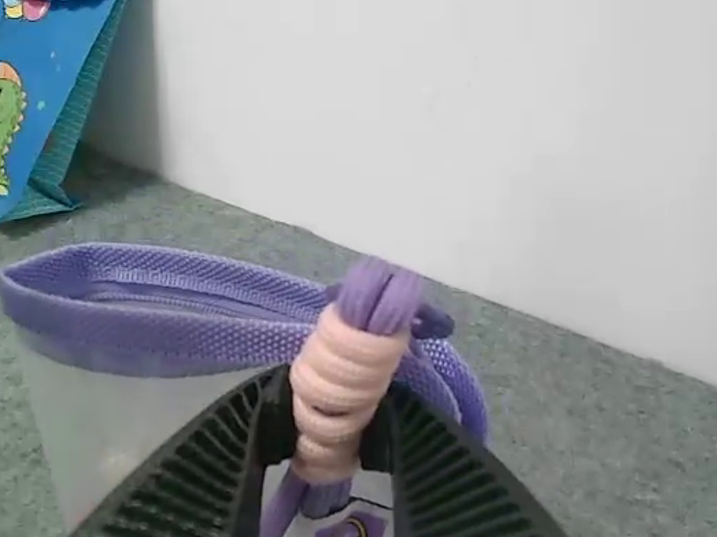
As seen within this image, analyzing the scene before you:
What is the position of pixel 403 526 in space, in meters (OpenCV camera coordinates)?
(0.006, 0.036, 0.087)

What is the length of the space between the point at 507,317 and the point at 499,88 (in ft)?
0.593

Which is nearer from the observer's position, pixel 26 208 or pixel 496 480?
pixel 496 480

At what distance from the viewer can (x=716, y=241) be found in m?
0.420

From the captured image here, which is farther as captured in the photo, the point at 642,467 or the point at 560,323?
the point at 560,323

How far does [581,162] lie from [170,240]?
34.9 centimetres

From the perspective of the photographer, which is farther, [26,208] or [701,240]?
[26,208]

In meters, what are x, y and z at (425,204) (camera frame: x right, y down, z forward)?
(0.056, -0.053, 0.513)

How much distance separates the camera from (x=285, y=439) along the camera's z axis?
0.116 meters

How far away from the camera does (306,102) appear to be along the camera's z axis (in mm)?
524

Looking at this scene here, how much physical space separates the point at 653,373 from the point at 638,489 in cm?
11.5

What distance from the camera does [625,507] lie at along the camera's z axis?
36.3 cm

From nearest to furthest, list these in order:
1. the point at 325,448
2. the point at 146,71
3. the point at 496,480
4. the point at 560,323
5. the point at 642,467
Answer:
the point at 496,480, the point at 325,448, the point at 642,467, the point at 560,323, the point at 146,71

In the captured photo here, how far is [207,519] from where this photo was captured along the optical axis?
0.281 ft

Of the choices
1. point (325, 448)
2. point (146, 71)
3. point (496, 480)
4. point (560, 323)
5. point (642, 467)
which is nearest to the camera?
point (496, 480)

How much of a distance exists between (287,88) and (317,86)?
3.0cm

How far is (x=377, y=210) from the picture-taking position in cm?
53.7

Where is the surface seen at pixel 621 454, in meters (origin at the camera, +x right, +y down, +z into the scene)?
(0.169, 0.119, 0.395)

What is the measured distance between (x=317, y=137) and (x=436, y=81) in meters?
0.121

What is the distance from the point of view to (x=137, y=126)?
2.065 ft

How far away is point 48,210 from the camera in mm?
565

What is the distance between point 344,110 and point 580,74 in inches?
7.39

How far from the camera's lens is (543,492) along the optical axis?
0.368m
